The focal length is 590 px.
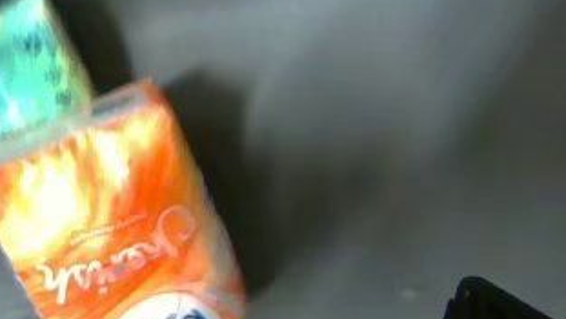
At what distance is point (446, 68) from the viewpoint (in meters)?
0.195

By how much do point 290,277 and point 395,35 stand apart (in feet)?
0.275

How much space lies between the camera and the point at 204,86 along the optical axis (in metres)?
0.187

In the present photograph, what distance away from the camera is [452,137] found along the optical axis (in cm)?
19.7

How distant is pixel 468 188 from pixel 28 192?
0.442 ft

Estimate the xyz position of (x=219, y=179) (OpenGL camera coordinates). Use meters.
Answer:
(-0.021, -0.006, -0.190)

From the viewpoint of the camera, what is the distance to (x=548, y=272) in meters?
0.203

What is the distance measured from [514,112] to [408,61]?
37 mm

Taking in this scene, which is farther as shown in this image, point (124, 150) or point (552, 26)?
point (552, 26)

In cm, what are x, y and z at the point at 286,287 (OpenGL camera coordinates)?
(0.0, -4.0, -19.4)

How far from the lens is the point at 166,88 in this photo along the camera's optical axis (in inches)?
7.31

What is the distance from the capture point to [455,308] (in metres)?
0.098

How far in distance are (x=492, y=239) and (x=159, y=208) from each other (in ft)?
0.370

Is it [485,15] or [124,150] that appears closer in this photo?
[124,150]

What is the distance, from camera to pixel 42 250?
13.5 cm

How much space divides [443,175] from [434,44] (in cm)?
4.2

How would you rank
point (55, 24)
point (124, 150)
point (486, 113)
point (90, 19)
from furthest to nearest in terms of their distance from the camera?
1. point (486, 113)
2. point (90, 19)
3. point (55, 24)
4. point (124, 150)

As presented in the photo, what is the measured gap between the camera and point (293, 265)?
0.194 meters

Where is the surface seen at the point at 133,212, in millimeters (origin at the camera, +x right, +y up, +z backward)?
(-36, -13, -138)

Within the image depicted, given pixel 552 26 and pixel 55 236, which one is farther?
pixel 552 26

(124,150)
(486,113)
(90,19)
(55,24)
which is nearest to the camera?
(124,150)

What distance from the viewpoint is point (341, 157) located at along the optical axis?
194 mm

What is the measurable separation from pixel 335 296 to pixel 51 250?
9.5 centimetres
